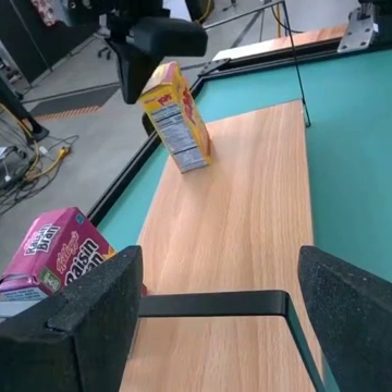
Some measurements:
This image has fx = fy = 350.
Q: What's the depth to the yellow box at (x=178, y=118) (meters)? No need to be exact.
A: 0.4
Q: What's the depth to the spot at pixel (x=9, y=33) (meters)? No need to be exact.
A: 4.8
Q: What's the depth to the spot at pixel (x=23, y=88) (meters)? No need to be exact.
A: 5.2
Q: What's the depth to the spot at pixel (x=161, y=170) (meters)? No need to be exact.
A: 0.6
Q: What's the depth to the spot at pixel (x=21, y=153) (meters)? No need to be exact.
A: 3.4
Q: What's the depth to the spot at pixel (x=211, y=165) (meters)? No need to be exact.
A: 0.5
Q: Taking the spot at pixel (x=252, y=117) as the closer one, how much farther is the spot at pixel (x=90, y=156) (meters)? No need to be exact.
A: 2.3
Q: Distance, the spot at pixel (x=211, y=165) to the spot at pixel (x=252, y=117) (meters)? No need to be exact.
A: 0.1
